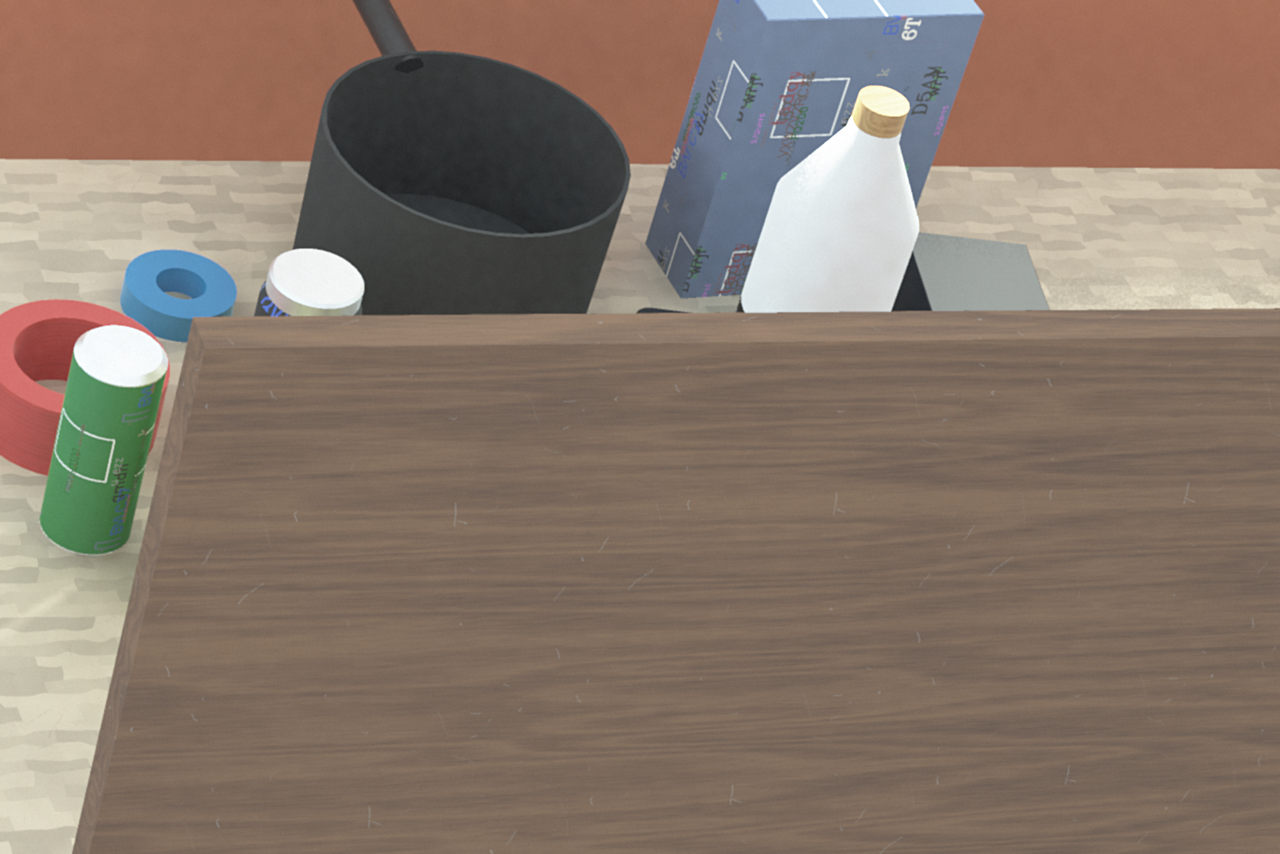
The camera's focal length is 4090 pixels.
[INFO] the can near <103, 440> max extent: 0.14 metres
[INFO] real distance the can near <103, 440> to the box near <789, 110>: 0.56 metres
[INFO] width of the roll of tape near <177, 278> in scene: 0.07 metres
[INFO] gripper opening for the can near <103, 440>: 0.05 metres
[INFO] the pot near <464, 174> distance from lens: 2.71 metres
